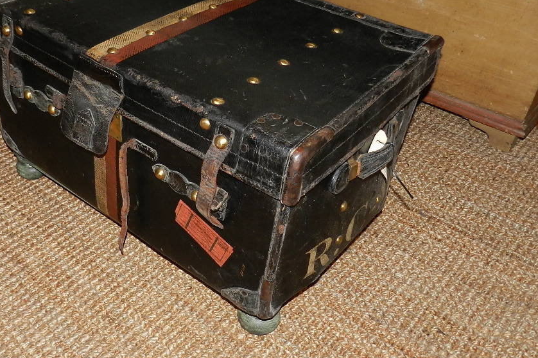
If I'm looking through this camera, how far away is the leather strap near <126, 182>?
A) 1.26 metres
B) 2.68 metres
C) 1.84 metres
A
